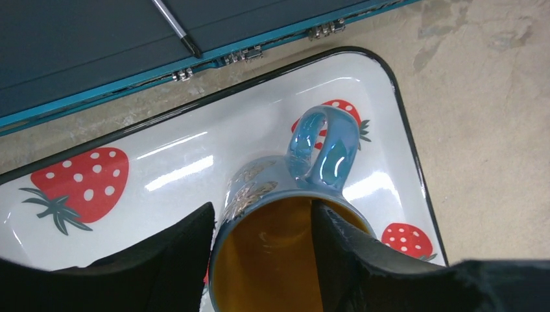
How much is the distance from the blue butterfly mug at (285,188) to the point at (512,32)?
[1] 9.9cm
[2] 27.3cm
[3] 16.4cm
[2]
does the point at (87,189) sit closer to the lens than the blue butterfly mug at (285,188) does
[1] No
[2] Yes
[1]
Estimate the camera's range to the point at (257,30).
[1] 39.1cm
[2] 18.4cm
[2]
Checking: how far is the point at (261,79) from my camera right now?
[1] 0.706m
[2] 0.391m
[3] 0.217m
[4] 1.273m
[3]
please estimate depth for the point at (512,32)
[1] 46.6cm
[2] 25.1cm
[2]
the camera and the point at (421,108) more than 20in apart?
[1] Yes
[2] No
[2]
